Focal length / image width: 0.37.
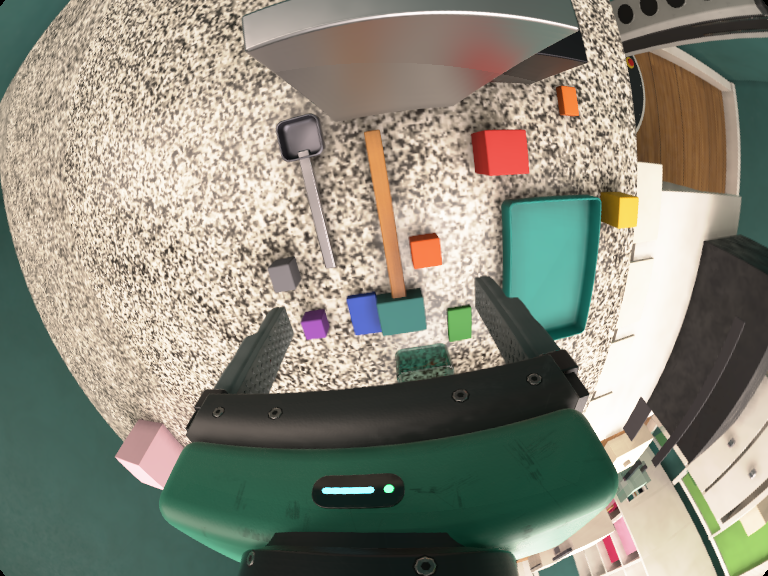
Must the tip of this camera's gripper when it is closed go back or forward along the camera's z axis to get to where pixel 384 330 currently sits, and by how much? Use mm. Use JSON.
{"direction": "forward", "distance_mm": 210}

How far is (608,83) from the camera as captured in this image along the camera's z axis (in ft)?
0.810

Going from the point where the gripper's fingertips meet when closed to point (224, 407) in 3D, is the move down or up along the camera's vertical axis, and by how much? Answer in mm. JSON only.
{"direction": "down", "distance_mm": 26}

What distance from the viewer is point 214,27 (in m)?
0.217

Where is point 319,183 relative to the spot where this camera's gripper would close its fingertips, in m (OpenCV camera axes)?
(-0.075, -0.136, 0.157)

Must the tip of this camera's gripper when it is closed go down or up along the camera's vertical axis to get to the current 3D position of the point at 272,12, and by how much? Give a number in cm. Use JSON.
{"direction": "up", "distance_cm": 11.5}

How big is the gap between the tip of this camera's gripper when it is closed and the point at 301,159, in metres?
0.222

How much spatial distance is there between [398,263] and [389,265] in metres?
0.011

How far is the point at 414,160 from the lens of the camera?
0.312 meters

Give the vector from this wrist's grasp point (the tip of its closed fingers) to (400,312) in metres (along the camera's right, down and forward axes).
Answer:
(0.023, 0.020, 0.199)

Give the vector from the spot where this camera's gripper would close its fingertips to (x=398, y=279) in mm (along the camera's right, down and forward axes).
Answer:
(20, -22, 190)

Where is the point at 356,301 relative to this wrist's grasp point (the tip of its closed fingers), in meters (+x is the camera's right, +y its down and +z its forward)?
(-0.034, 0.007, 0.212)

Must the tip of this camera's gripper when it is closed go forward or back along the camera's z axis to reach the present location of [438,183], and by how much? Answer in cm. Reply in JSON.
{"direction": "forward", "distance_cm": 15.9}

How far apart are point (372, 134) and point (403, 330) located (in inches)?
9.63

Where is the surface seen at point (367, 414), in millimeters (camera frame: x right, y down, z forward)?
(-4, 32, 67)

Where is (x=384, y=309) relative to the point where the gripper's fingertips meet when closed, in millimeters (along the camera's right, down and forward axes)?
(3, 16, 197)

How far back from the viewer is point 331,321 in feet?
1.323

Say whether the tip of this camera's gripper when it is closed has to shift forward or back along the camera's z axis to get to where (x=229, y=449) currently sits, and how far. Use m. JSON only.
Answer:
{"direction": "back", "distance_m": 0.105}

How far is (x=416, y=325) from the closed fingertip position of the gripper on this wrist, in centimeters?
21.5
